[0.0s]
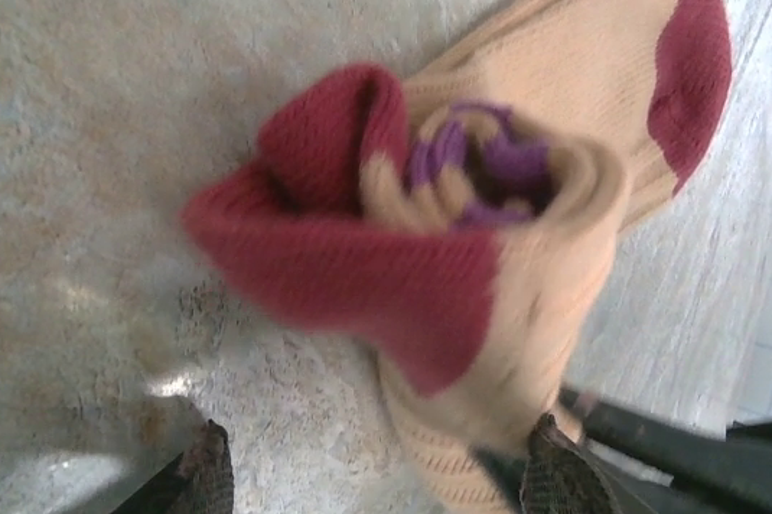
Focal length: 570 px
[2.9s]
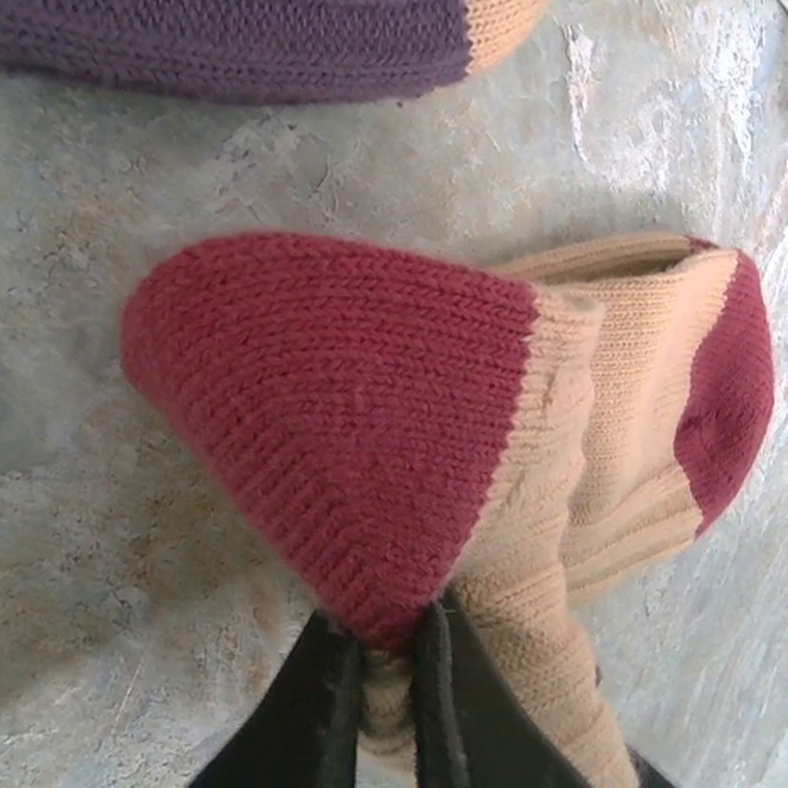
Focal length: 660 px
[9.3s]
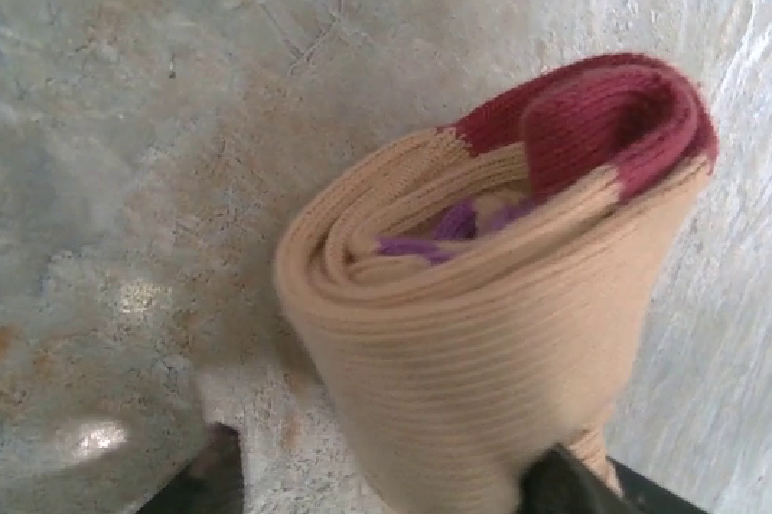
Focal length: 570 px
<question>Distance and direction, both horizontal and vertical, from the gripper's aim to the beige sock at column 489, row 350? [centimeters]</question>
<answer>right by 1.4 cm, up by 3.1 cm</answer>
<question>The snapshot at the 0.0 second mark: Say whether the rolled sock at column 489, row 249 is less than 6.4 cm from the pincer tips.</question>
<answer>yes</answer>
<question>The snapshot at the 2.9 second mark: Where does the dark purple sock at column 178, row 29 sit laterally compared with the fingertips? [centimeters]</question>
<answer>left by 2.3 cm</answer>
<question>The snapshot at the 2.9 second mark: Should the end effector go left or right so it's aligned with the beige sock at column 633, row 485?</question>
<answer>right</answer>
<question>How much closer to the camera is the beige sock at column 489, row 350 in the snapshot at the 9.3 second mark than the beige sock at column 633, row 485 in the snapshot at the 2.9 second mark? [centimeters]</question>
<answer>8.3 cm</answer>
